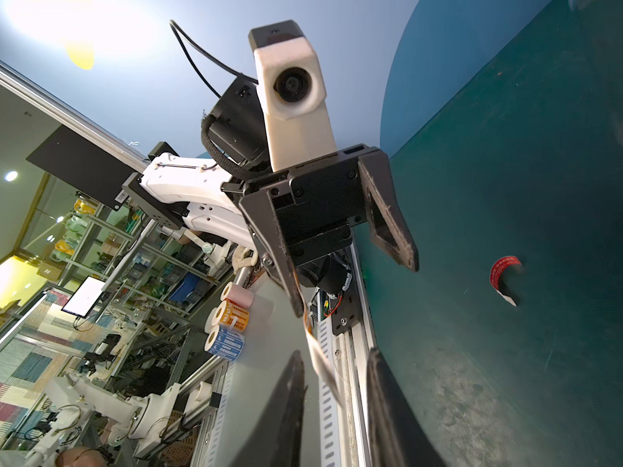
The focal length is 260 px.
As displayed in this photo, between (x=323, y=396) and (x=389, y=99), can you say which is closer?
(x=323, y=396)

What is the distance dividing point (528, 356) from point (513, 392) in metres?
0.04

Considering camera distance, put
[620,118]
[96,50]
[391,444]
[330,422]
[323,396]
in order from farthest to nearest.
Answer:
[96,50]
[323,396]
[330,422]
[620,118]
[391,444]

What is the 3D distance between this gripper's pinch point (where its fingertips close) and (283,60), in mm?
145

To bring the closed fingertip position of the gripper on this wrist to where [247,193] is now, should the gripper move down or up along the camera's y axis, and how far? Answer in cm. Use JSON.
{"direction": "up", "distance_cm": 7.3}

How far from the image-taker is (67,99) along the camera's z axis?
2.036 feet

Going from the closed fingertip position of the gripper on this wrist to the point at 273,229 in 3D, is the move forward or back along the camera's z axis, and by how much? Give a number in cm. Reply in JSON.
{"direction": "forward", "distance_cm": 6.5}

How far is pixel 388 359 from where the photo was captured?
1.299ft

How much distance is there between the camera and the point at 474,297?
1.100 ft

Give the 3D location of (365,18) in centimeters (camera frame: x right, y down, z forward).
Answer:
(11.9, -43.3, 53.4)

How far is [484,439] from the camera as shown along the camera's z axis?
26.3cm

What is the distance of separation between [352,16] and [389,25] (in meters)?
0.08

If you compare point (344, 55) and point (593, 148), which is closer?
point (593, 148)

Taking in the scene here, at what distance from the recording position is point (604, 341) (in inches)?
8.81

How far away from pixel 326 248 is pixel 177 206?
0.34 metres

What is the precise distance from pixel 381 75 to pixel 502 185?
0.38m

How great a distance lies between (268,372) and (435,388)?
412mm

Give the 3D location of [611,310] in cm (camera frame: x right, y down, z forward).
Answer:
(28.1, 6.8, 22.9)

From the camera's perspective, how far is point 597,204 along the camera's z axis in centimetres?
27.2

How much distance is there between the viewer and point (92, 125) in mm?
635

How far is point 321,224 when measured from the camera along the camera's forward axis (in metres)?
0.20

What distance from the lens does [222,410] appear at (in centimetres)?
70.6

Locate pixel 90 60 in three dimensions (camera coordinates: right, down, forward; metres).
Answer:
(-0.466, -0.343, 0.571)

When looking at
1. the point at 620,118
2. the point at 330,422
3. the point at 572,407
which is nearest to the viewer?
the point at 572,407

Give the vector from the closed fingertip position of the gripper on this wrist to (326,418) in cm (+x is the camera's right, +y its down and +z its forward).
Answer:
(1.8, 22.9, 33.7)

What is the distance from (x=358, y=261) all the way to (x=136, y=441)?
0.89 meters

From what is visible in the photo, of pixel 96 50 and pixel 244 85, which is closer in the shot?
pixel 244 85
